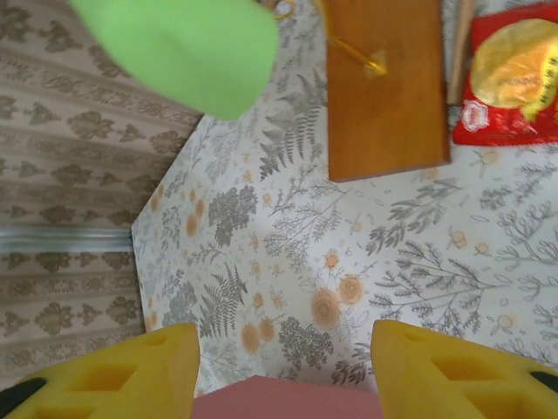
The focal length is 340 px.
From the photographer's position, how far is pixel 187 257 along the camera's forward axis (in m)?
0.62

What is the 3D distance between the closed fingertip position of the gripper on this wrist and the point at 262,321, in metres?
0.38

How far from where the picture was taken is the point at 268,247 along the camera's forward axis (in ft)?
1.48

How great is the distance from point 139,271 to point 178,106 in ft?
1.31

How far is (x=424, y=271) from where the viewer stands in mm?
296

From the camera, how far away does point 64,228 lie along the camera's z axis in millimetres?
786

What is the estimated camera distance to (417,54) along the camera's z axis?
11.60 inches

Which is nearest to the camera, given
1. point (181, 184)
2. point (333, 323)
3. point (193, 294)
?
point (333, 323)

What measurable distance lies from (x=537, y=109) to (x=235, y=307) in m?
0.42

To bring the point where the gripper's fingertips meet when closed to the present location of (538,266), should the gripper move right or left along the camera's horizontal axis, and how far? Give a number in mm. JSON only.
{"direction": "right", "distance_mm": 179}

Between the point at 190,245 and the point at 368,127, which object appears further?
the point at 190,245

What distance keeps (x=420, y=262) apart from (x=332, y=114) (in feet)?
0.57

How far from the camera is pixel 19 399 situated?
0.06 m

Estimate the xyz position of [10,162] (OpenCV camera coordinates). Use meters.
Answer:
(-0.470, -0.080, 0.582)

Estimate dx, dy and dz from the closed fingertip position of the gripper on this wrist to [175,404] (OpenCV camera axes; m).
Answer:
(-0.025, 0.008, -0.018)

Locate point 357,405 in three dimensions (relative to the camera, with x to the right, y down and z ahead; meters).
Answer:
(0.059, 0.154, 0.266)

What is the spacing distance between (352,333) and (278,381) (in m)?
0.10

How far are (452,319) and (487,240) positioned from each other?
0.07 m

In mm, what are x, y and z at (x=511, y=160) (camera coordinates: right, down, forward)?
(172, -37, 252)

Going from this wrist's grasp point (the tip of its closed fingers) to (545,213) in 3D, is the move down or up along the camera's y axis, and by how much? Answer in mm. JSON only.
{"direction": "up", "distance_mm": 33}

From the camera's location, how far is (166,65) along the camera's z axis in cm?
19.4

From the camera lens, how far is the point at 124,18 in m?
0.18

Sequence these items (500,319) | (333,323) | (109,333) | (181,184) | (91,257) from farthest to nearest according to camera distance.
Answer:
(91,257), (109,333), (181,184), (333,323), (500,319)

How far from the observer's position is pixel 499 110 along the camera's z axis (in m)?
0.25

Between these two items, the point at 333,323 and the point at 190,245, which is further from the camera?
the point at 190,245

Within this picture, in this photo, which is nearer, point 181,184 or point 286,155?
point 286,155

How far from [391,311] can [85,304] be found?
2.349 feet
